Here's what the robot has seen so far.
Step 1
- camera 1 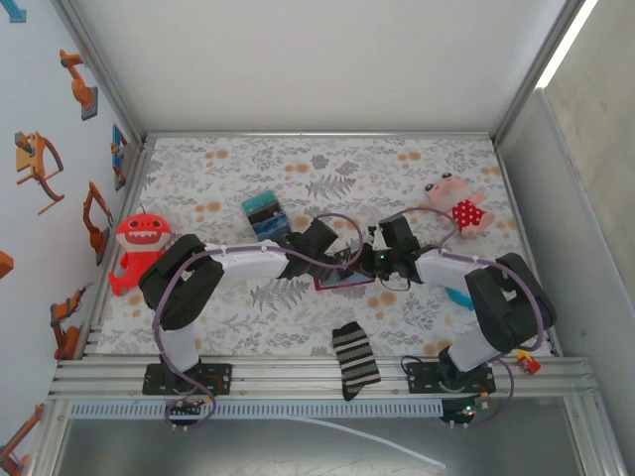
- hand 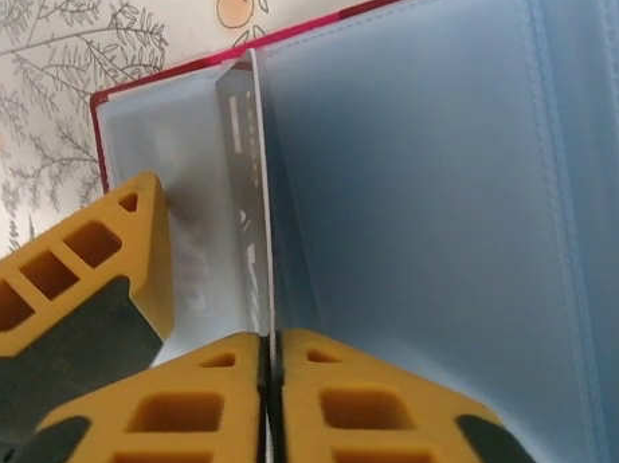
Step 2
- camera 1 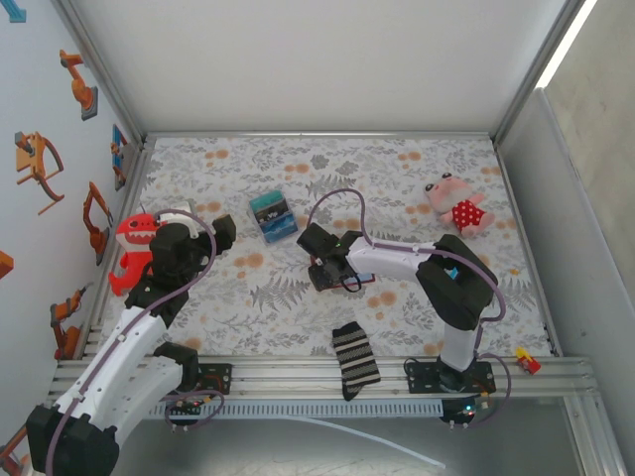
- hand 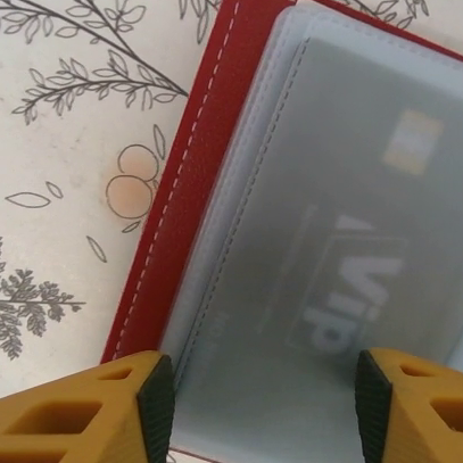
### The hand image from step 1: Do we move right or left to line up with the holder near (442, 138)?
Right.

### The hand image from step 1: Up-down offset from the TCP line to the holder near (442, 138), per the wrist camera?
36 millimeters up.

